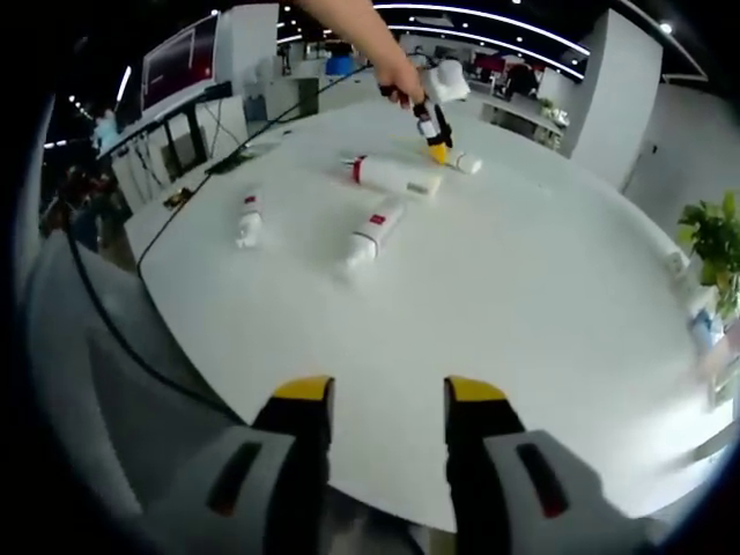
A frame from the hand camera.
[INFO] the red label at x=377, y=220 z-depth (millimetres): 249
[INFO] the spot at pixel x=427, y=130 z-depth (millimetres): 390
[INFO] the spot at pixel x=224, y=170 z-depth (millimetres): 382
[INFO] the small white bottle at x=248, y=220 z-depth (millimetres): 242
[INFO] the round white table at x=555, y=347 z-depth (millimetres): 193
[INFO] the spot at pixel x=503, y=374 z-depth (millimetres): 176
[INFO] real distance the spot at pixel x=274, y=82 to the red label at x=377, y=220 (millimetres): 3966
